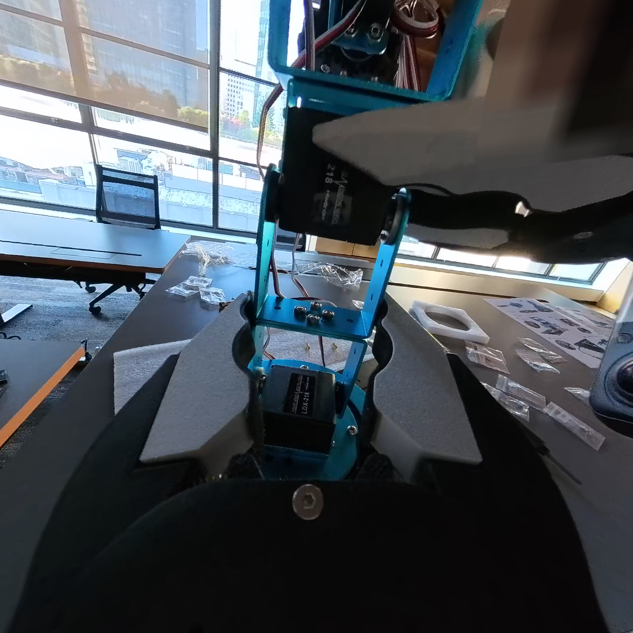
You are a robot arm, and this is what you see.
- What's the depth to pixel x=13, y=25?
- I'd estimate 230.3 cm.
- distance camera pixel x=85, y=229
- The camera is 171.1 cm from pixel x=85, y=229.
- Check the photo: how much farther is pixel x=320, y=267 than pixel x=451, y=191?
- 60.0 cm more distance.
